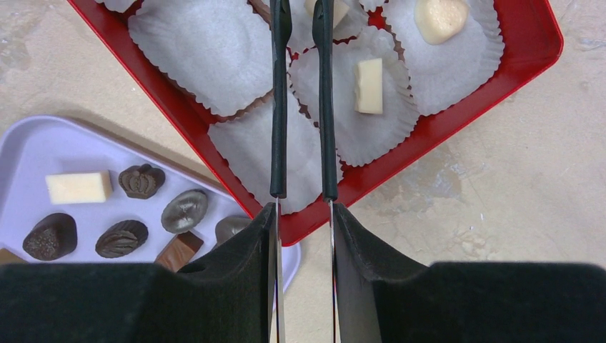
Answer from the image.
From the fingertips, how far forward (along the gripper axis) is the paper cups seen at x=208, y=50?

Looks like 11.3 centimeters.

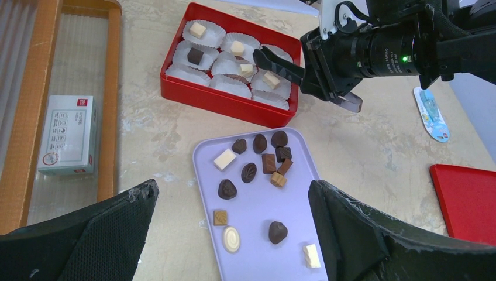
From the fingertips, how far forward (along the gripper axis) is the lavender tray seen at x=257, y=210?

Looks like 11.8 centimeters.

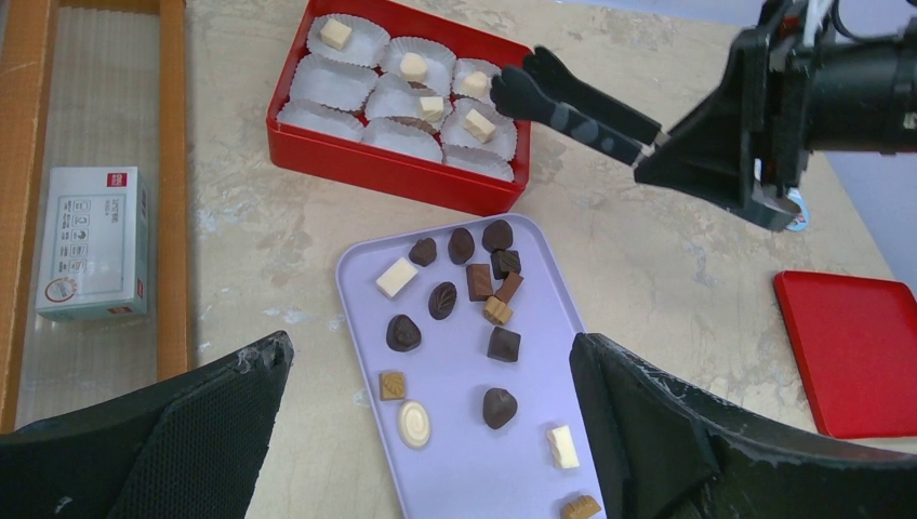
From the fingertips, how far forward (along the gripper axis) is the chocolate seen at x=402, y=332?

Looks like 14.7 centimeters.

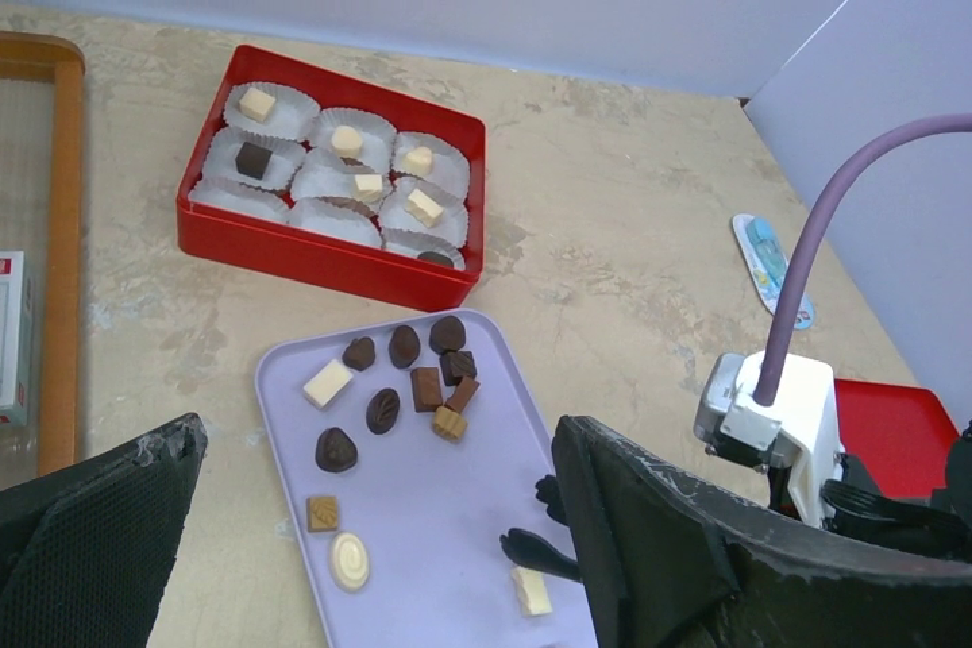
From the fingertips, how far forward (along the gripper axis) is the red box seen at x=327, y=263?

Looks like 27.6 centimeters.

